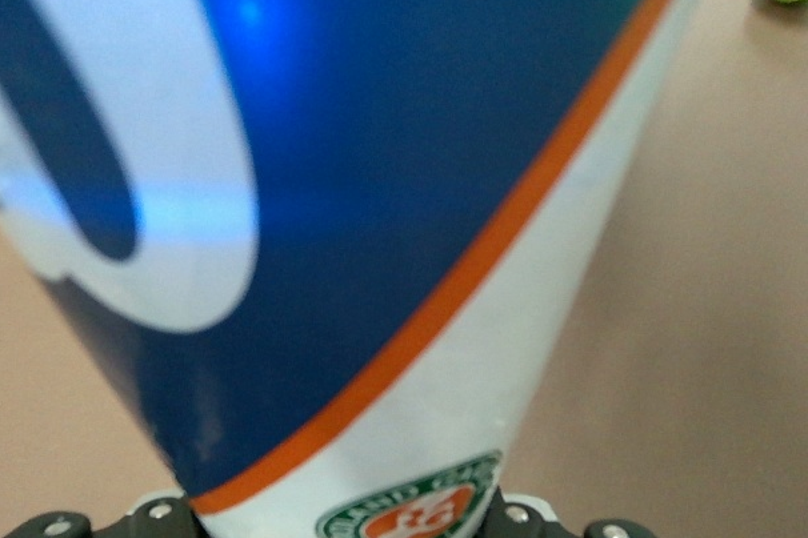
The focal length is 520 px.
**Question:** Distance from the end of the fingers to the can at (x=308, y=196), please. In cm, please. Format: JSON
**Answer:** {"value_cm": 13.2}

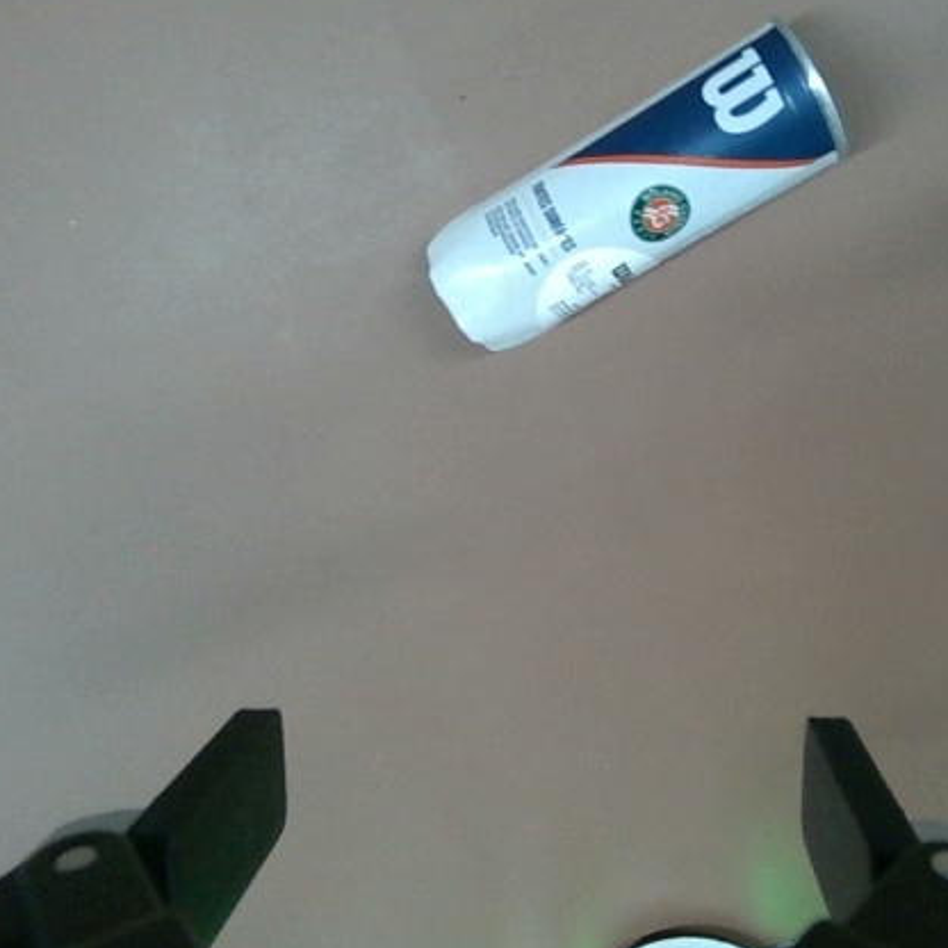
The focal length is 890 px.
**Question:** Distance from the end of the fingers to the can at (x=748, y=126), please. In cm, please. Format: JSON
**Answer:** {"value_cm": 32.9}

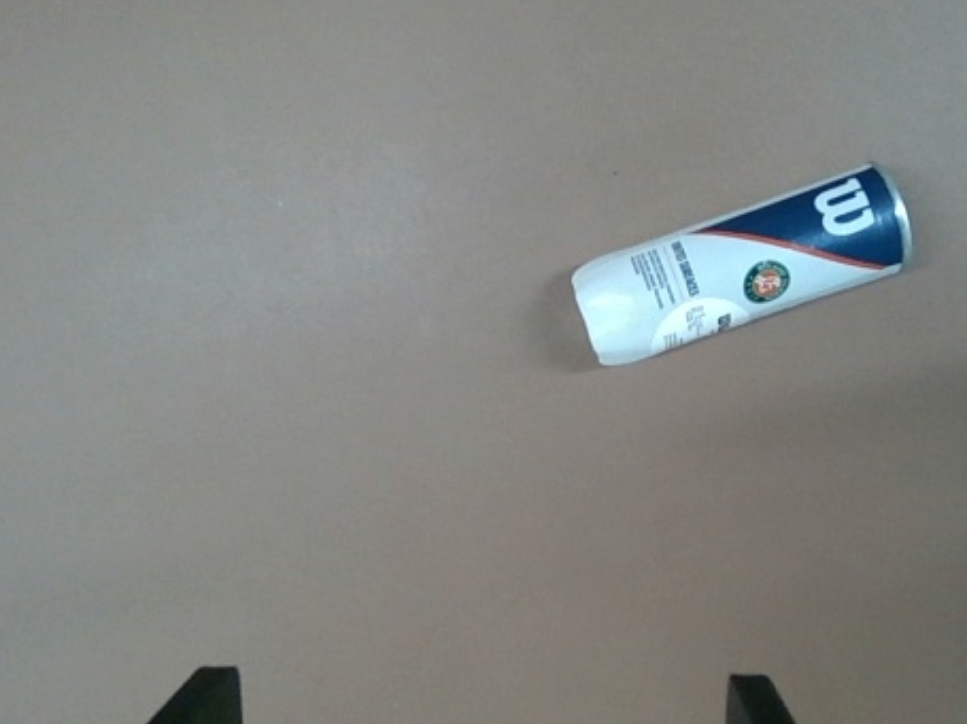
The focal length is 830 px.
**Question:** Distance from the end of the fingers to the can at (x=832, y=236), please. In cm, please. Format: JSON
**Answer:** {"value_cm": 43.7}

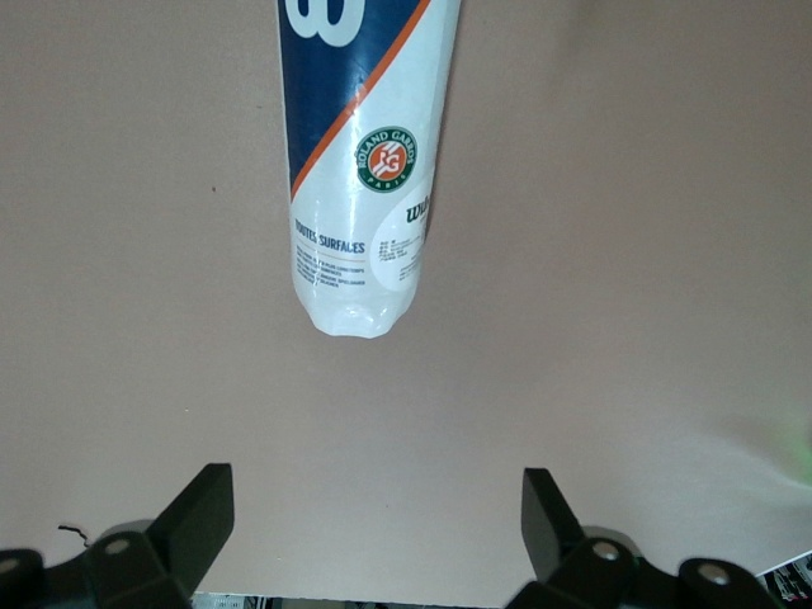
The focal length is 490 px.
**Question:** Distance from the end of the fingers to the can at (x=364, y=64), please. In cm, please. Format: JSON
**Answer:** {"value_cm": 15.5}

